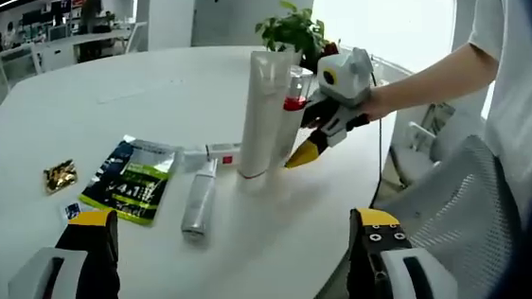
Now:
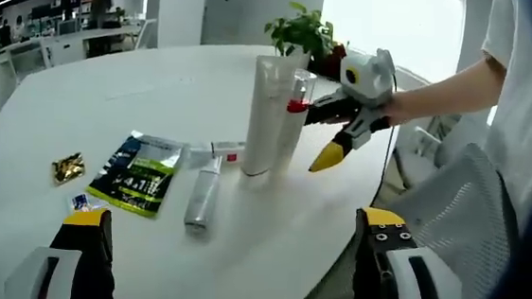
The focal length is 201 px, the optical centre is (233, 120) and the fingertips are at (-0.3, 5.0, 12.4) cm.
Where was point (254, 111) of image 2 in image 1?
[249, 110]
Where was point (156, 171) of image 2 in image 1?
[150, 177]
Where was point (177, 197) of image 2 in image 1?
[173, 203]
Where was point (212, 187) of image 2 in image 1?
[208, 191]
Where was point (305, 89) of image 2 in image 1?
[301, 86]
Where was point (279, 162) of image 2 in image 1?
[276, 163]
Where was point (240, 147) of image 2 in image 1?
[236, 148]
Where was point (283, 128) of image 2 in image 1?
[280, 127]
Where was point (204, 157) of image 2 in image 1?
[199, 160]
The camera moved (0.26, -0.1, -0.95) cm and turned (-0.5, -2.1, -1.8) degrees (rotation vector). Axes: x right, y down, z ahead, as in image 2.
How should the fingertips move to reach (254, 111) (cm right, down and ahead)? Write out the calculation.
In image 1: (249, 110)
Lens distortion: small
Corrected for the turn = (249, 110) rotated by (0.5, 2.1, 1.8) degrees = (257, 109)
Disparity in x = 257 - 254 = 3 px, too small to triangulate
Depth by eye: about 21.7 cm
Right of the camera = (x - centre x) * depth / focal length = (254 - 233) * 21.7 / 201 = 2.3 cm
Down from the camera = (y - centre y) * depth / focal length = (111 - 120) * 21.7 / 201 = -1.0 cm
Offset = (right, down, depth) - fingertips = (2.3, -1.0, 21.7) - (-0.3, 5.0, 12.4) = (2.6, -6.0, 9.3) cm
Between the fingers? no
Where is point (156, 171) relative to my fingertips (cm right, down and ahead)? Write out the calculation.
In image 1: (150, 177)
Lens distortion: small
Corrected for the turn = (150, 177) rotated by (0.5, 2.1, 1.8) degrees = (157, 172)
Disparity in x = 157 - 156 = 1 px, too small to triangulate
Depth by eye: about 27.9 cm
Right of the camera: about -11.6 cm
Down from the camera: about 7.7 cm
Offset = (right, down, depth) - fingertips = (-11.6, 7.7, 27.9) - (-0.3, 5.0, 12.4) = (-11.3, 2.7, 15.5) cm
Between the fingers? no
